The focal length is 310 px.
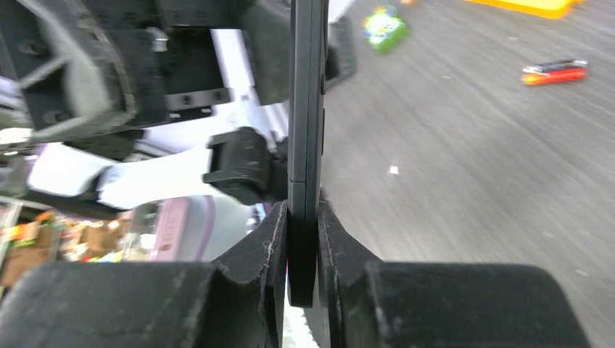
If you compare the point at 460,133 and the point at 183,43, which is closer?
the point at 183,43

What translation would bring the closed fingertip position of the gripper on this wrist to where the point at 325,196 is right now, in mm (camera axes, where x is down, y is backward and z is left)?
(13, -299, -27)

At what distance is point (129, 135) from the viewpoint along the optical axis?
0.871 feet

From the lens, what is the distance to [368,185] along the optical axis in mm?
404

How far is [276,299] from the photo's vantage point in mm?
83

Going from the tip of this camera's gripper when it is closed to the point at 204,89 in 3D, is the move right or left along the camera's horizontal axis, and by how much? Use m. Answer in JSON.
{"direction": "left", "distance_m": 0.062}

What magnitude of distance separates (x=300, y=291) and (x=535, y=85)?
318 mm

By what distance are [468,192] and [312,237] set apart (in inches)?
10.10

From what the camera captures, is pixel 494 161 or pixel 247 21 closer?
pixel 247 21

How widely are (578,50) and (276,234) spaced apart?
349 mm

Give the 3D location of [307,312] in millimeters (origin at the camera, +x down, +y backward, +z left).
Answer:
(179, -405, 3)

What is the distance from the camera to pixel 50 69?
0.127m

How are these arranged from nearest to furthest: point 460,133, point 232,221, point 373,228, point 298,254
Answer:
1. point 298,254
2. point 460,133
3. point 373,228
4. point 232,221

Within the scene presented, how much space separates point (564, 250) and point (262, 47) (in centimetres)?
28.1

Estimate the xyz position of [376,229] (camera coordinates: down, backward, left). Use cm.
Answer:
(6.6, -37.8, -8.0)

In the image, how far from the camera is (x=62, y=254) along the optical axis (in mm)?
3215

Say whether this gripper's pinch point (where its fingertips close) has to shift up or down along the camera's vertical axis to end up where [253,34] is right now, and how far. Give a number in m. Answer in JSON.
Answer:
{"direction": "up", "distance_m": 0.096}

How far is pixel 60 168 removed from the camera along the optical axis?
0.369 metres

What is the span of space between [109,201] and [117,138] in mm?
237

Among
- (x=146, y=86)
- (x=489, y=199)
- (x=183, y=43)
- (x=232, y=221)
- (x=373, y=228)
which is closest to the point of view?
(x=146, y=86)

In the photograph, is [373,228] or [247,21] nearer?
[247,21]

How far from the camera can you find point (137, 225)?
80.9 cm

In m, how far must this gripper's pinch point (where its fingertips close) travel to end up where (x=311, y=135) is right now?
0.052

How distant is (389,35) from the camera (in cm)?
43.4

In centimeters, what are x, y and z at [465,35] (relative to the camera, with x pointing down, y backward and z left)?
(-16.7, -37.4, -18.7)

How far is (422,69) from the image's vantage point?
401 mm

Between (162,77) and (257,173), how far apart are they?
211 millimetres
